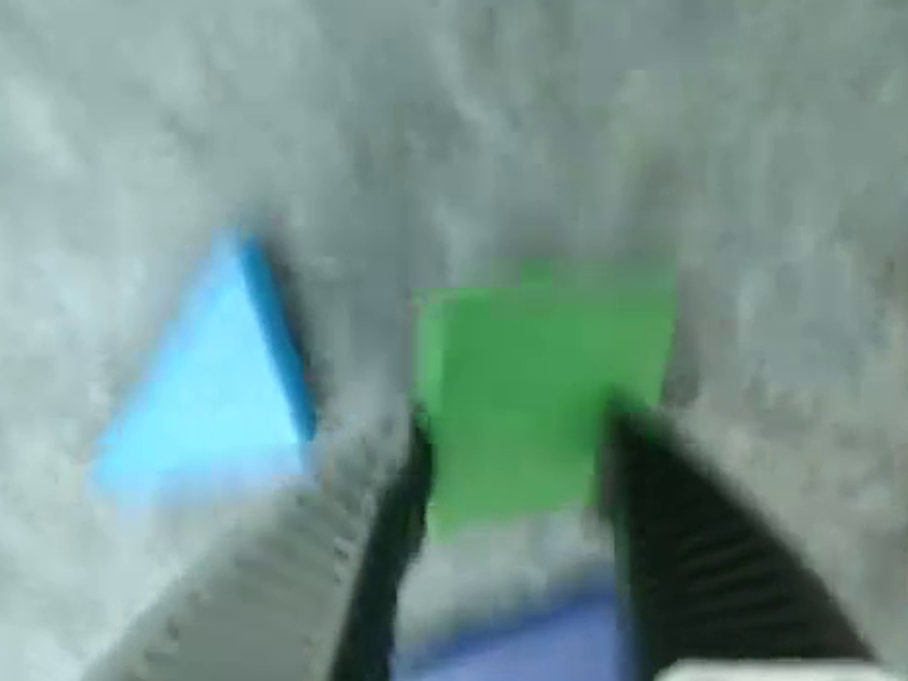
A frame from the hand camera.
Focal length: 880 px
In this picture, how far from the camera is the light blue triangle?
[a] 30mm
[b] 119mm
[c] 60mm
b
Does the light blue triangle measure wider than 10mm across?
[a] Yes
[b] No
a
